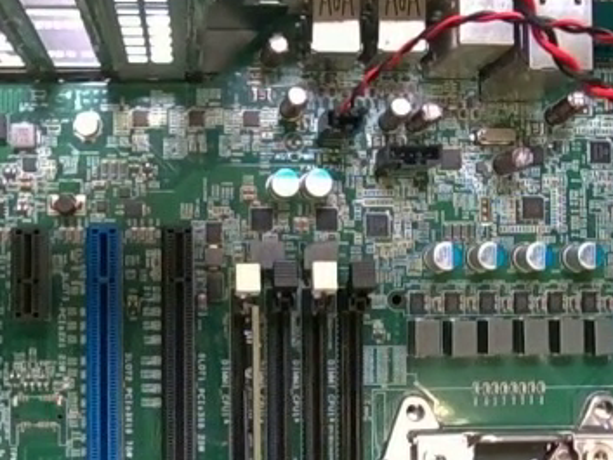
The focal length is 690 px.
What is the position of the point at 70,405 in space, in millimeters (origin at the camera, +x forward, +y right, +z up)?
(185, -67, -50)

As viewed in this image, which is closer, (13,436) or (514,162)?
(13,436)

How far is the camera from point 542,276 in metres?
0.212

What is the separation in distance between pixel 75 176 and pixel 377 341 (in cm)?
10.0

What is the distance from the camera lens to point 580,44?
18.7 cm

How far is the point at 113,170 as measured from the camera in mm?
194

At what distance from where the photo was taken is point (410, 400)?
0.202 metres

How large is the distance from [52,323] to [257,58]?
0.320ft

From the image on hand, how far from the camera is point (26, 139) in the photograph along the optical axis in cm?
19.0

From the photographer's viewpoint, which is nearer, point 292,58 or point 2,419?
point 2,419

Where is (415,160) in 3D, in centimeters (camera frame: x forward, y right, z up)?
(20.2, 3.0, 1.9)

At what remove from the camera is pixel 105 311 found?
186 millimetres

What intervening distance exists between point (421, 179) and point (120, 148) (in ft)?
0.289

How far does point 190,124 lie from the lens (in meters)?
0.199

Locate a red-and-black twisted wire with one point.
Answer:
[488, 16]

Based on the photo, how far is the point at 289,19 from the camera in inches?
7.84
